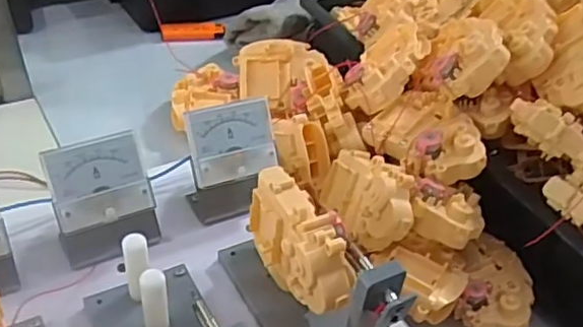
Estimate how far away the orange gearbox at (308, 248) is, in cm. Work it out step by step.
Opposite edges: (252, 199), (351, 292)
True size: about 8.7 cm
Apparent size = sqrt((351 - 252)^2 + (292 - 199)^2) = 136 px
Focal length: about 650 px
Depth = focal length * true size / apparent size = 650 * 8.7 / 136 = 41.6 cm
